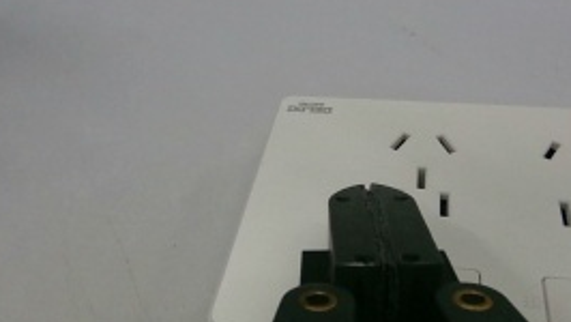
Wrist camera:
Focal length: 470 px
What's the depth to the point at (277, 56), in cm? 22.3 centimeters
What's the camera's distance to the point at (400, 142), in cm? 14.2 centimeters
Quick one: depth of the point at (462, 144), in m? 0.135 meters
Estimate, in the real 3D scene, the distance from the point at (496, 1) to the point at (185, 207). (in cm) 18.4 centimeters
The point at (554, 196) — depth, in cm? 11.8 centimeters
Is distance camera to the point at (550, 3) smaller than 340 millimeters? yep
